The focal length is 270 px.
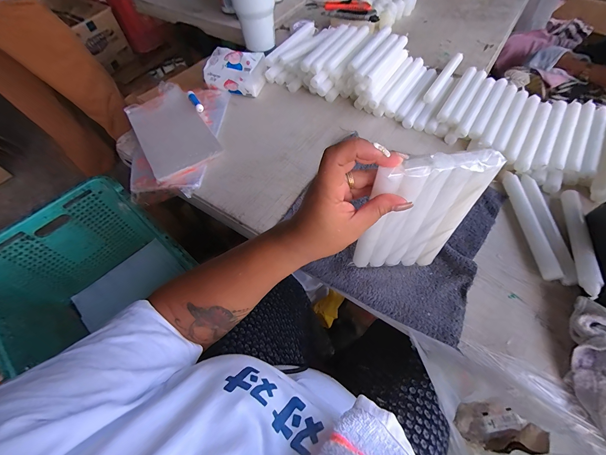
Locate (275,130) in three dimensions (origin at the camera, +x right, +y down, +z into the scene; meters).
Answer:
(-0.056, -0.201, 0.566)

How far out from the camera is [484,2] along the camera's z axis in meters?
0.842

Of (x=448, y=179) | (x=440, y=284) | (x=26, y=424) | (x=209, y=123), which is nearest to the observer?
(x=26, y=424)

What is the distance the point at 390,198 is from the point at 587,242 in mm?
362

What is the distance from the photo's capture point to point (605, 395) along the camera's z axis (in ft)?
0.952

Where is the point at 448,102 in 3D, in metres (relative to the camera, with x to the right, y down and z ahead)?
(0.296, -0.255, 0.552)

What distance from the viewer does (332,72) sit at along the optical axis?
58.4cm

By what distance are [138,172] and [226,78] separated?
292 mm

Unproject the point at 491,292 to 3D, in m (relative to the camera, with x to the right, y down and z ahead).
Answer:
(0.259, 0.089, 0.374)

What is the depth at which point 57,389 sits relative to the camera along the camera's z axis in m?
0.195

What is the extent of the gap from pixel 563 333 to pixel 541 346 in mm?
35

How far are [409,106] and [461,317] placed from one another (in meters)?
0.436

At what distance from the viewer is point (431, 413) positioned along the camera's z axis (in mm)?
428

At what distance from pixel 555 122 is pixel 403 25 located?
0.513 m

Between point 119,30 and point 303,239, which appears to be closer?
point 303,239

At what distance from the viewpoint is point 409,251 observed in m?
0.351

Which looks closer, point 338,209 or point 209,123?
point 338,209

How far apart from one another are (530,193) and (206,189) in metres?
0.552

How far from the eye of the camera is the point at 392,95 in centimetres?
57.0

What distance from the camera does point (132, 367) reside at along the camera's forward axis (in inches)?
9.32

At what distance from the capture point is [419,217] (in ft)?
0.955

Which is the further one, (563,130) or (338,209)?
(563,130)

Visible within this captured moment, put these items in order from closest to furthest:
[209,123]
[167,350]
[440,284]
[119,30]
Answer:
1. [167,350]
2. [440,284]
3. [209,123]
4. [119,30]
